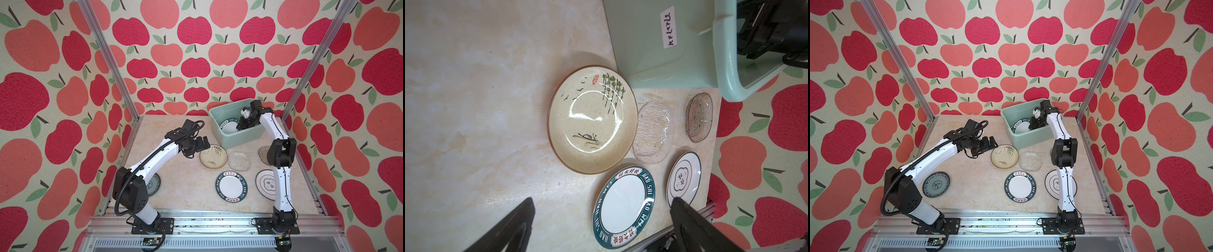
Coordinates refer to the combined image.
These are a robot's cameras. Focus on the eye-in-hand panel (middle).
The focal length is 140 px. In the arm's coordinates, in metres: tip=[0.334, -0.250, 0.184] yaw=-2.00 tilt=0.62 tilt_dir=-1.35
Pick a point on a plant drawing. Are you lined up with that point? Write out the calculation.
Plant drawing: pixel (613, 84)
Where the gripper would land if lowered vertically: (555, 150)
Gap right in the image ≈ 0.114 m
Gap up in the image ≈ 0.102 m
Image right, in the arm's axes = (cos(yaw), sin(yaw)) = (cos(-2.00), sin(-2.00)) = (-0.416, -0.909)
Image up, in the arm's axes = (-sin(yaw), cos(yaw)) = (0.909, -0.416)
Move = gap right × image right + gap up × image up = 0.114 × (-0.416, -0.909) + 0.102 × (0.909, -0.416) = (0.045, -0.146) m
Goal = tip + move = (0.334, -0.250) + (0.045, -0.146) = (0.379, -0.396) m
Distance to move = √(0.045² + (-0.146)²) = 0.153 m
Lined up (within 0.02 m)? 0.153 ≥ 0.02, so no
